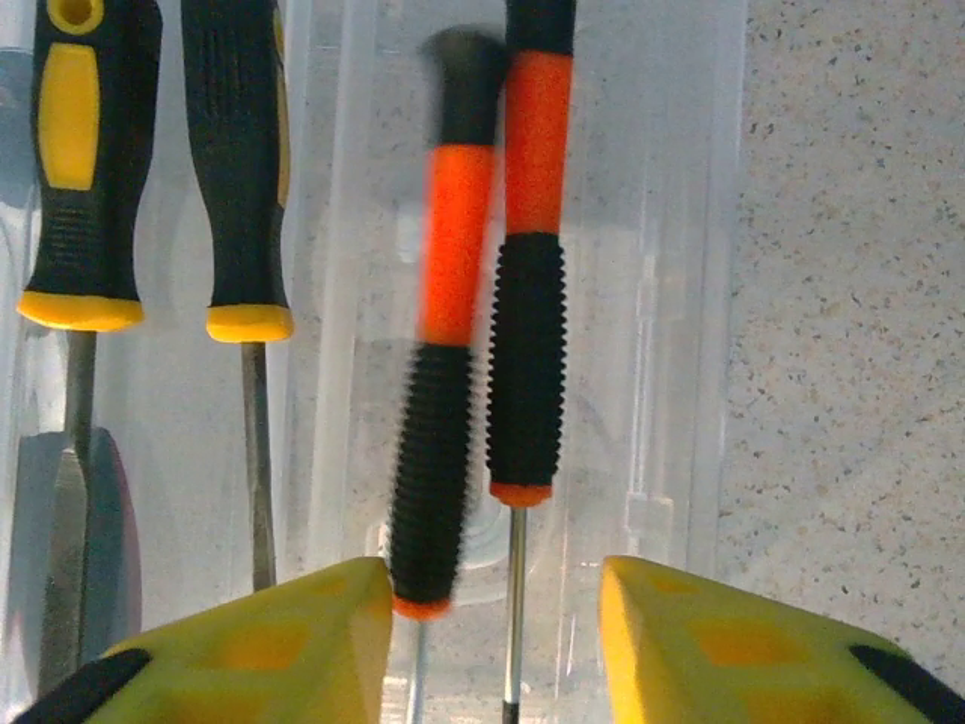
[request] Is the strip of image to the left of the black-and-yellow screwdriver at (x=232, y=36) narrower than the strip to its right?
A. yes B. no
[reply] A
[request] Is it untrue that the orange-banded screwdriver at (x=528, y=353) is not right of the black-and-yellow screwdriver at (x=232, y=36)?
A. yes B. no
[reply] A
